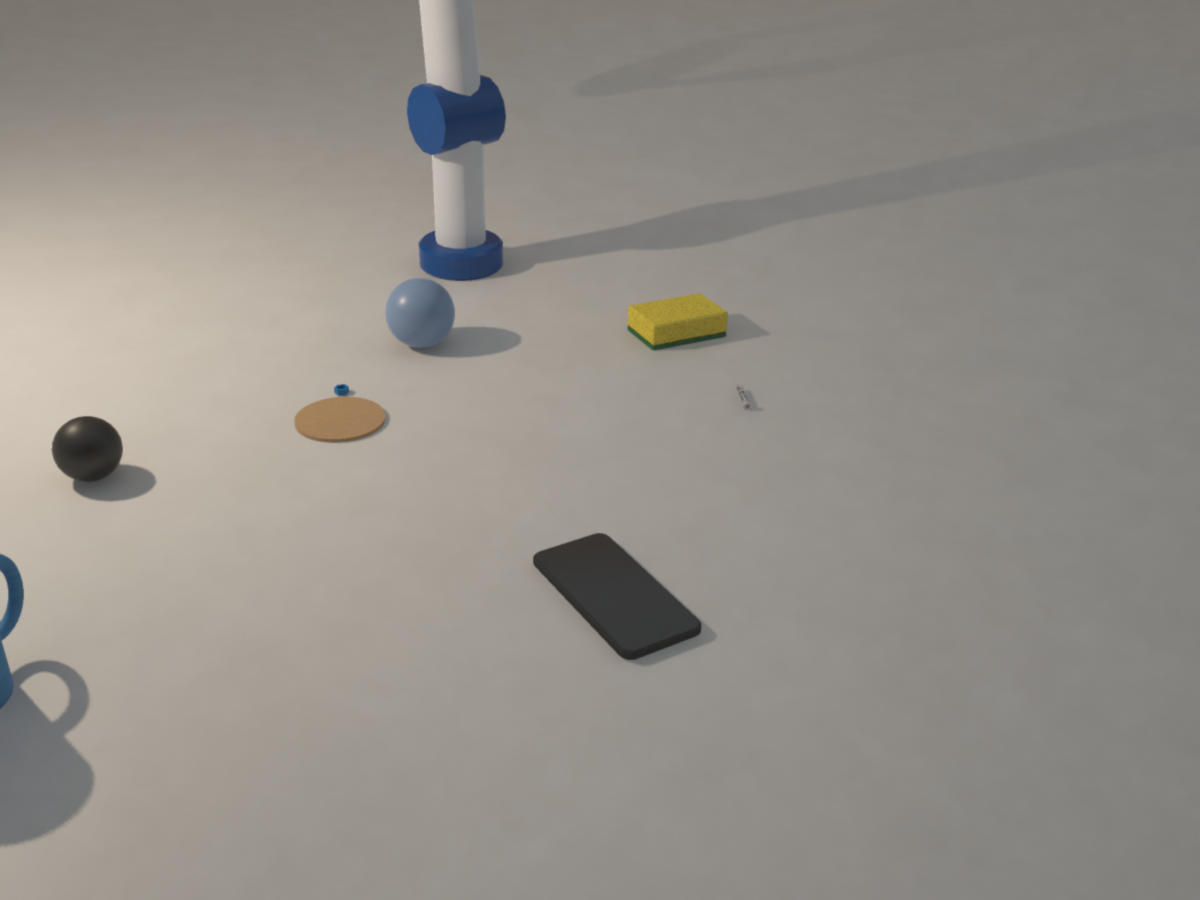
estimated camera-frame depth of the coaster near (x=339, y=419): 113.8 cm
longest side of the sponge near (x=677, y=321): 11.0 cm
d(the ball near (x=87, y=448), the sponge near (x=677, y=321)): 60.8 cm
